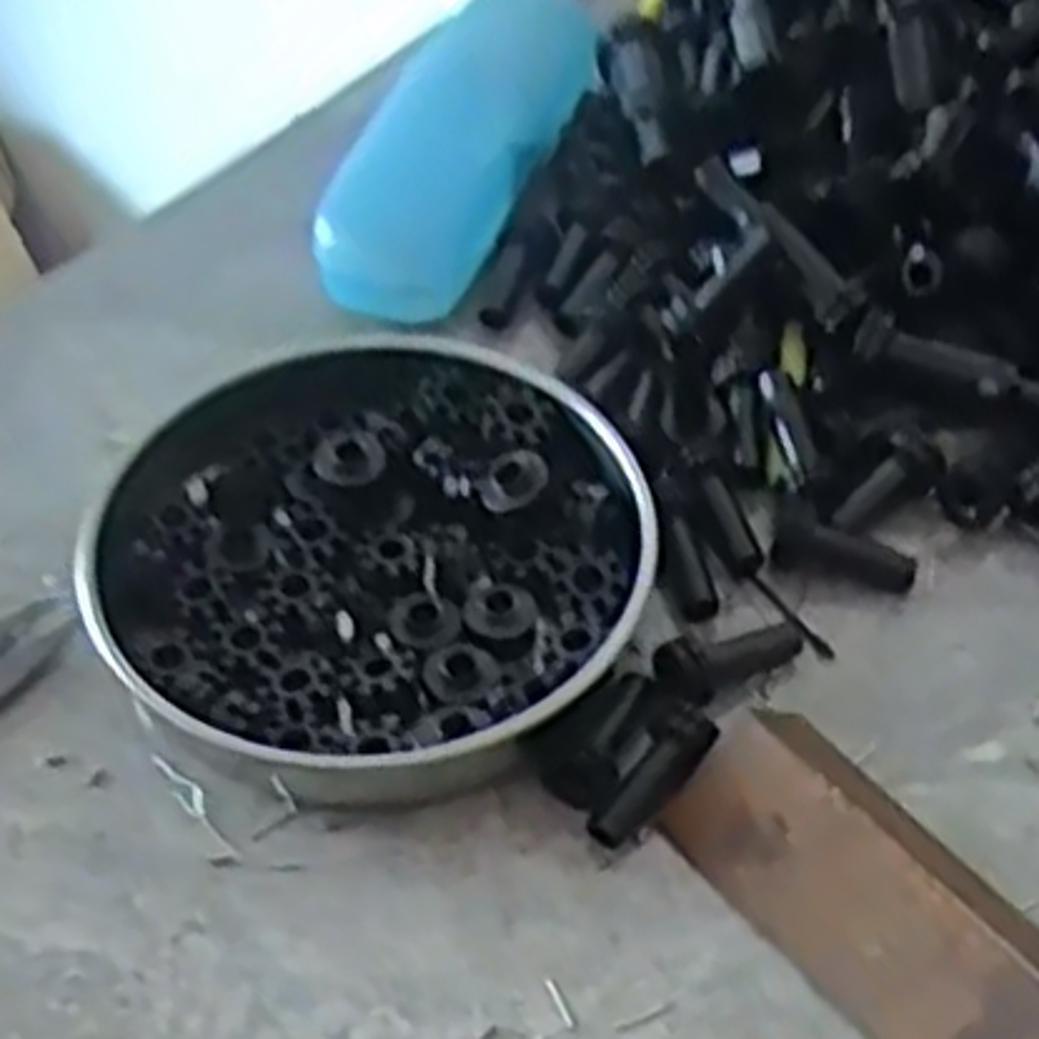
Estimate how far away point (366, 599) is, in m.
0.409
